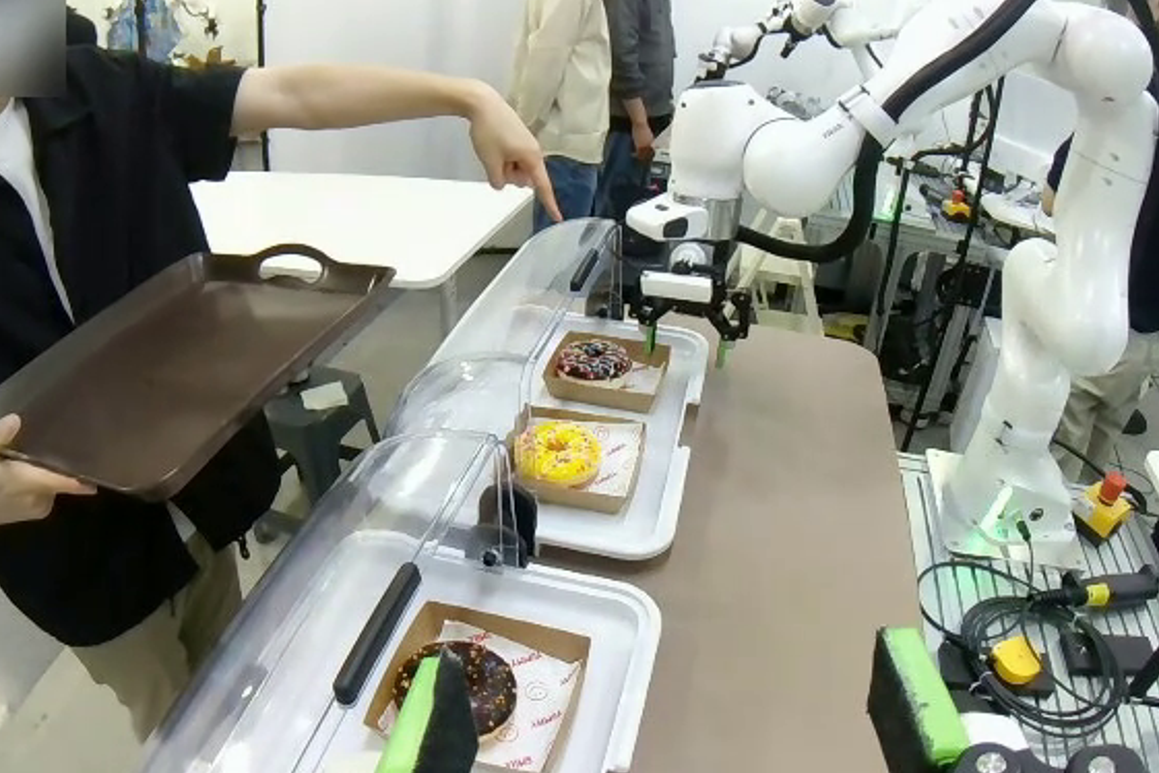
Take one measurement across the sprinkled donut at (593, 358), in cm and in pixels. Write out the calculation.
Real span: about 9.5 cm
Opposite edges: (558, 359), (631, 359)
Span in the image = 631 - 558 = 73 px
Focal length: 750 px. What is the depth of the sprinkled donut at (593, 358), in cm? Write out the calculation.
Depth = focal length * real span / span in the image = 750 * 9.5 / 73 = 97.6 cm
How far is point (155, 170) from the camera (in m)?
0.587
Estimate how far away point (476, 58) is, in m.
2.787
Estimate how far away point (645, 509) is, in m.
0.741
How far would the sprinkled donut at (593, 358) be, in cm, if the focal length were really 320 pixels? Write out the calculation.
Depth = focal length * real span / span in the image = 320 * 9.5 / 73 = 41.6 cm
